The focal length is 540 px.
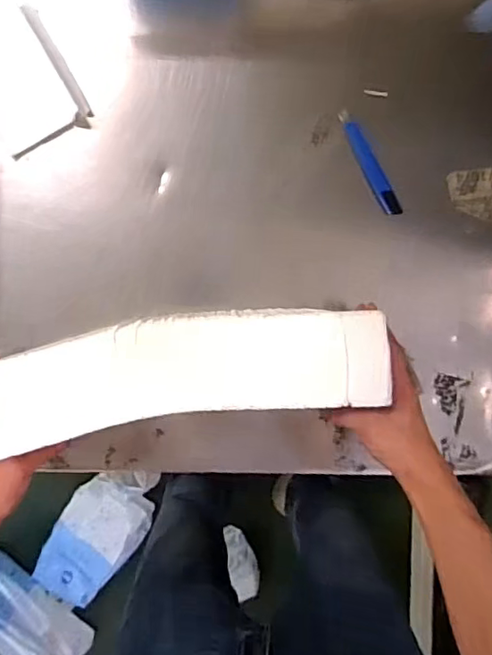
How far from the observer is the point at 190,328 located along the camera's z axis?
1.671 feet

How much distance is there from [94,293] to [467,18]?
1.855 feet

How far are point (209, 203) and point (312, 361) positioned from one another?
0.830 feet

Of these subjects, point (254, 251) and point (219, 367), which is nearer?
point (219, 367)

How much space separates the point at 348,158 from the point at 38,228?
0.39 m

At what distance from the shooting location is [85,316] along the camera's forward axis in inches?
25.91

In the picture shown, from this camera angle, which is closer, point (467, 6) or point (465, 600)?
point (465, 600)

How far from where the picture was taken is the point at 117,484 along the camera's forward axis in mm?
1356

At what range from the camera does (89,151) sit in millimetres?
636

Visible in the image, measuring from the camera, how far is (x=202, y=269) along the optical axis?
0.67 metres

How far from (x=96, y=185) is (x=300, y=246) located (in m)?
0.26

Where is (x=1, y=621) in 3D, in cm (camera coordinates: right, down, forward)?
(-57.1, 66.0, 129.2)

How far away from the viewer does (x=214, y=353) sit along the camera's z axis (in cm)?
51.5

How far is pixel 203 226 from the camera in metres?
0.66

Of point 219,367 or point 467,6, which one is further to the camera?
point 467,6

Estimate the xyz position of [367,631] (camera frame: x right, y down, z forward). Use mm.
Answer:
(142, 363, 731)

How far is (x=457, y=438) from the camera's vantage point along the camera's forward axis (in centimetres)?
69.7

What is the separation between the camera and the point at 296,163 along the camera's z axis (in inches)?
25.93

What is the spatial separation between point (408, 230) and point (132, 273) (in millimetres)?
344

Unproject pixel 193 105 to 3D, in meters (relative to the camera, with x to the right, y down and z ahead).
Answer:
(-0.067, -0.277, 0.635)

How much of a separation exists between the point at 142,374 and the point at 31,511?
3.316 feet
